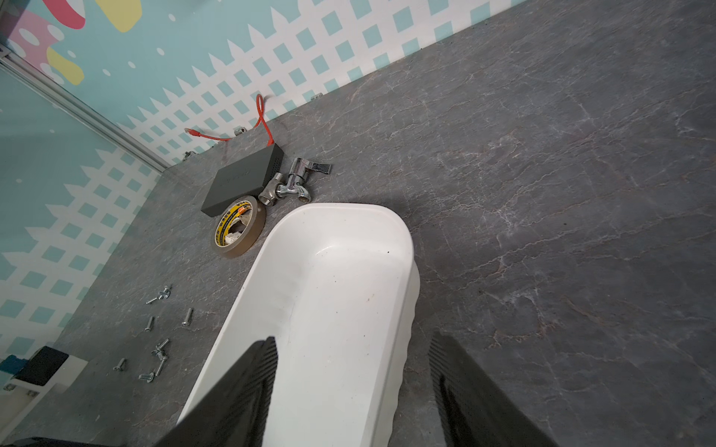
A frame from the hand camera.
Is it the spot at <113, 36> or the spot at <175, 127> that's closer to the camera? Use a full sentence.
The nearer to the camera, of the spot at <113, 36> and the spot at <175, 127>, is the spot at <113, 36>.
camera to the spot at <461, 214> distance pls
Roughly is fine. Use a full sentence.
The scene depth at the spot at <461, 214> is 25 centimeters.
How far is the spot at <178, 184> from where the picture was taken? Roughly is fine. Use a full sentence.
The estimated depth of the spot at <178, 184> from the camera is 68 centimeters.
Give me the depth of the spot at <391, 341>. Roughly is fine. Use a full sentence.
The spot at <391, 341> appears at a camera distance of 16 centimeters.
